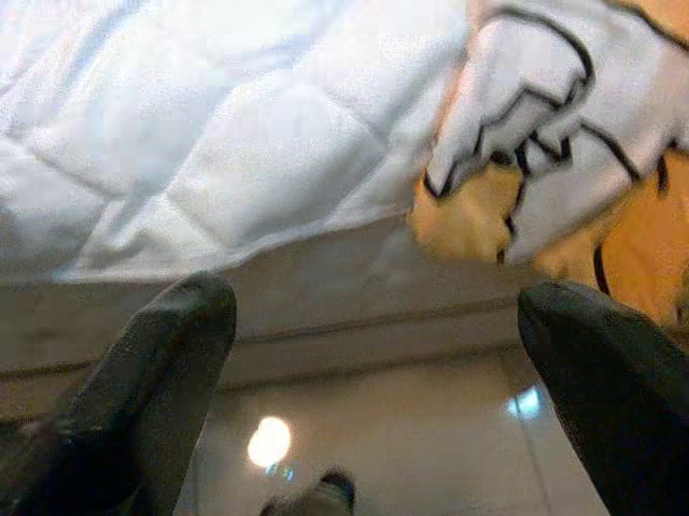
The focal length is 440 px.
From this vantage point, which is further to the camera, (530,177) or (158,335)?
(530,177)

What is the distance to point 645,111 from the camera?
27.4 cm

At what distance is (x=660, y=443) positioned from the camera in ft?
0.20

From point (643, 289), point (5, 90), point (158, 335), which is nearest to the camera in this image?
point (158, 335)

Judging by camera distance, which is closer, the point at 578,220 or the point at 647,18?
the point at 647,18

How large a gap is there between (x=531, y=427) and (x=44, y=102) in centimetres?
77.2

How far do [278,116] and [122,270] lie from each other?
0.14 m

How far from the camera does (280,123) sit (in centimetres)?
25.6

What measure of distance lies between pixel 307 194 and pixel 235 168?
4.6 centimetres

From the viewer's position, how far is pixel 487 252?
32.7 centimetres

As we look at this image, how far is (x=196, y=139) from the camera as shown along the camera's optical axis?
0.25 metres

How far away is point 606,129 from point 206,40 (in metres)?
0.26

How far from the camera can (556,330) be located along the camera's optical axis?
0.278 feet

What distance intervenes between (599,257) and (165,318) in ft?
1.06

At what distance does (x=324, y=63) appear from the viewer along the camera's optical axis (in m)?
0.26

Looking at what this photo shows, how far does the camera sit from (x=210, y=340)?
85 millimetres

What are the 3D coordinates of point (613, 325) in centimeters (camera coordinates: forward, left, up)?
(7.2, -4.5, -1.2)

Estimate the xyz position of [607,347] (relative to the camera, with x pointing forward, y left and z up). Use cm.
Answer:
(7.0, -4.2, -1.5)

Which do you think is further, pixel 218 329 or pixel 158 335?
pixel 218 329

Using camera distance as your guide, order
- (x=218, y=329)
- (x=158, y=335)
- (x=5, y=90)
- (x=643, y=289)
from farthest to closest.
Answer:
(x=643, y=289)
(x=5, y=90)
(x=218, y=329)
(x=158, y=335)

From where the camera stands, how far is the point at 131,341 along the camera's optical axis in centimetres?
6.8

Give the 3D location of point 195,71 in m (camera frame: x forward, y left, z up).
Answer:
(0.257, 0.089, 0.107)

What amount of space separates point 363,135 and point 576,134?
0.14 meters
